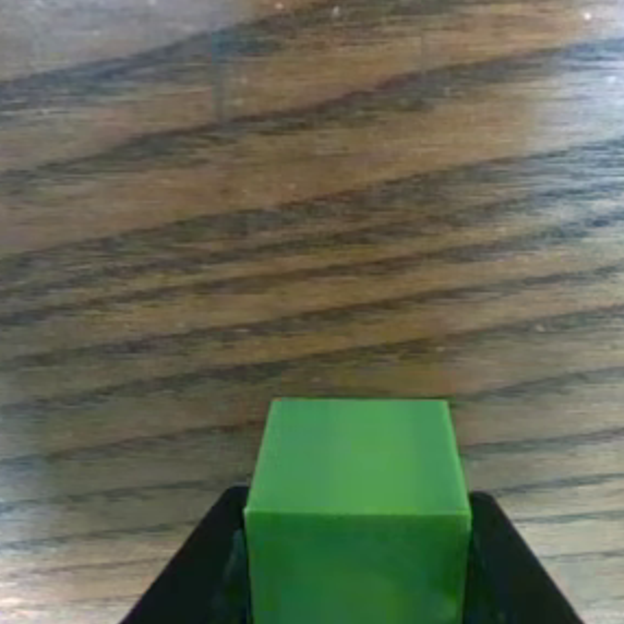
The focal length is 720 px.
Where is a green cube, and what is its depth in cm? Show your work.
Location: (358, 520)
Opposite edges: (247, 537), (468, 537)
Apparent span = 468 - 247 = 221 px
Physical span: about 2.7 cm
Distance = focal length * physical span / apparent span = 720 * 2.7 / 221 = 8.8 cm
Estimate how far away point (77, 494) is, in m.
0.112
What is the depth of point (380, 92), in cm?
9.0
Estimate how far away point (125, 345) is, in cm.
10.3
